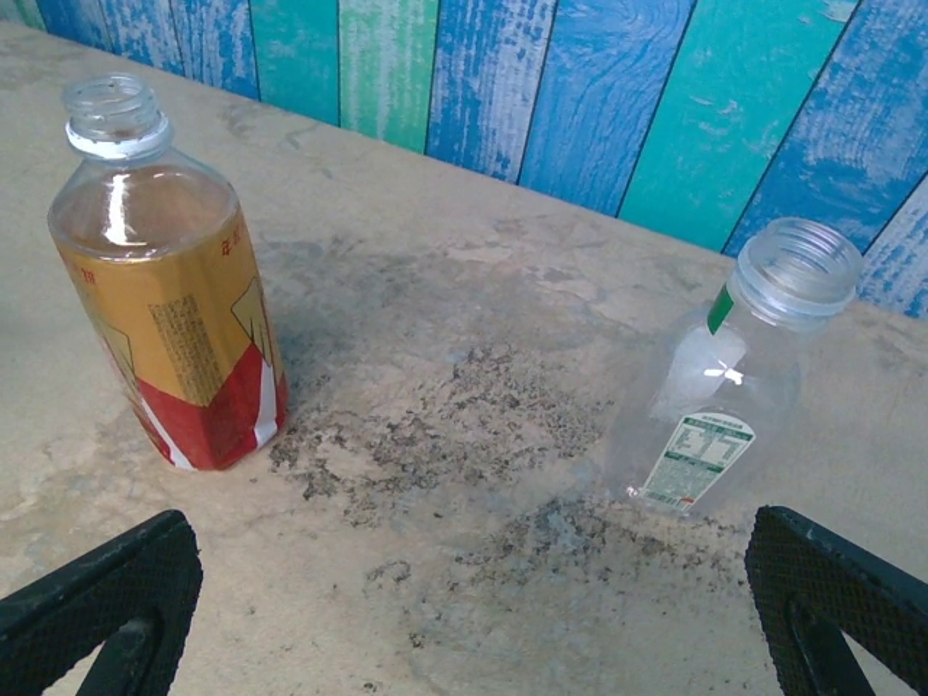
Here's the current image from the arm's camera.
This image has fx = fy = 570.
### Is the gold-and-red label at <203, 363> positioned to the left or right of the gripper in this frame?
left

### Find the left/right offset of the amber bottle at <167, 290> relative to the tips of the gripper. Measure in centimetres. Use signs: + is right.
-11.1

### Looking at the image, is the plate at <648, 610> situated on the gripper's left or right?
no plate in this image

